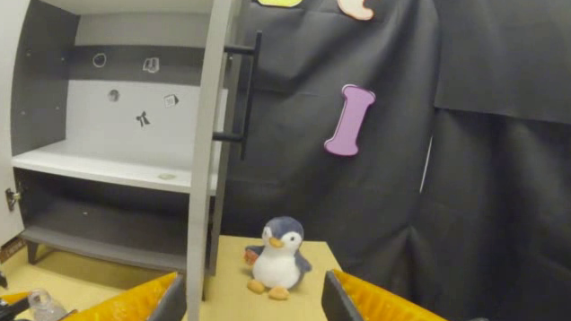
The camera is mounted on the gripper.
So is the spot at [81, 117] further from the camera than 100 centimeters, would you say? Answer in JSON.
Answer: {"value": false}
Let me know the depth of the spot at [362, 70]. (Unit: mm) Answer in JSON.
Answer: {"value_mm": 964}
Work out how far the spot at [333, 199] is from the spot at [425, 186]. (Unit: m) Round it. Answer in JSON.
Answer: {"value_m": 0.40}
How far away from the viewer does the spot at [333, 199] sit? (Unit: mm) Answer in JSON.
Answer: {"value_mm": 1062}
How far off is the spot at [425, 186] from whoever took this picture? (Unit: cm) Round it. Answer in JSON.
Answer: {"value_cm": 109}
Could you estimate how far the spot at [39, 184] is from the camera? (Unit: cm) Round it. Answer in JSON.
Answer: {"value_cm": 51}
